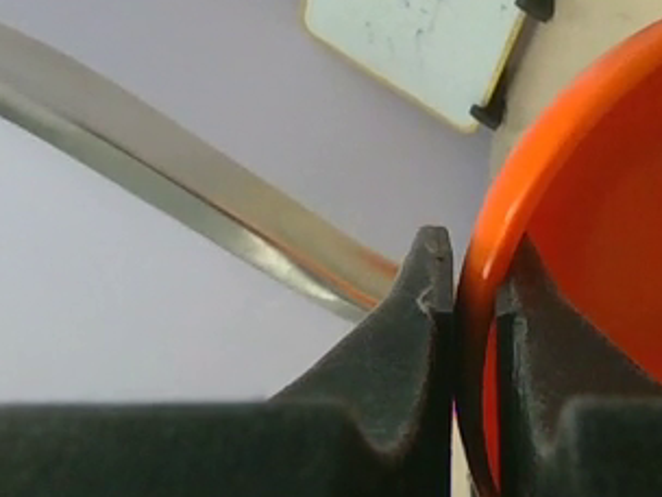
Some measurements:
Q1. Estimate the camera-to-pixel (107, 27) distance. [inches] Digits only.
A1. 33.9

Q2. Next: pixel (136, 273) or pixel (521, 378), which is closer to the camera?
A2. pixel (521, 378)

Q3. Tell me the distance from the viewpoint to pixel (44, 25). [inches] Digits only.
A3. 33.9

